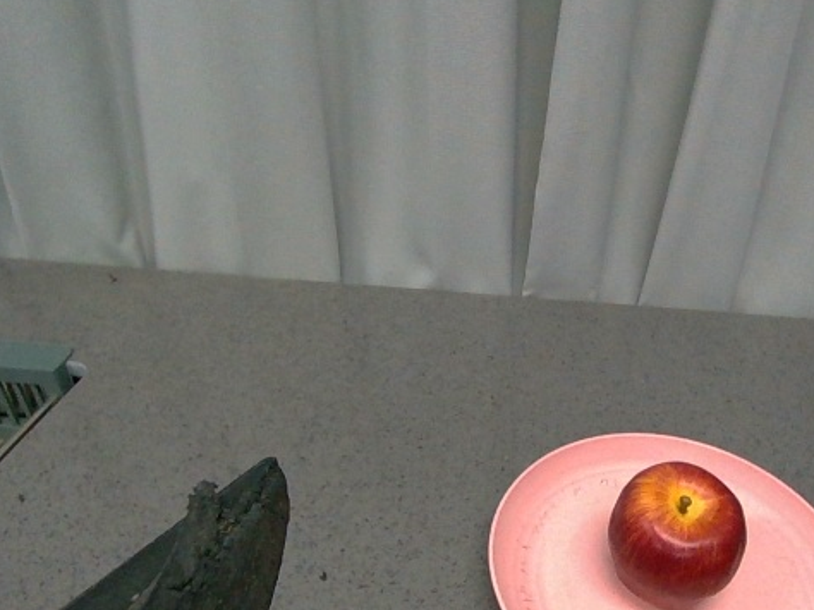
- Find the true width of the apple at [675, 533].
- 76 mm
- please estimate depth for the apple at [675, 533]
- 379 mm
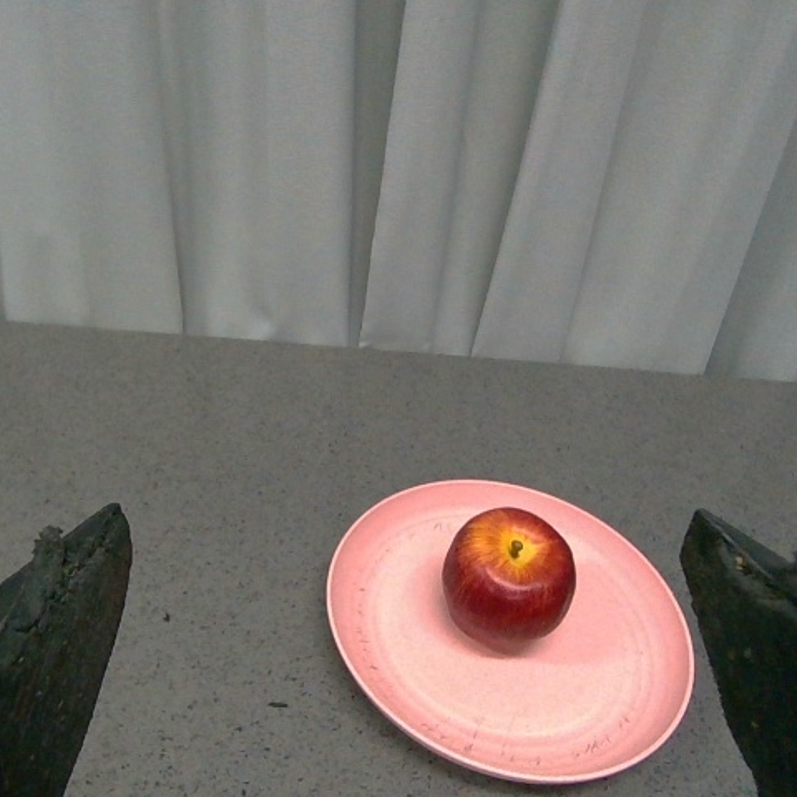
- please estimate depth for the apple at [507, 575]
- 379 mm
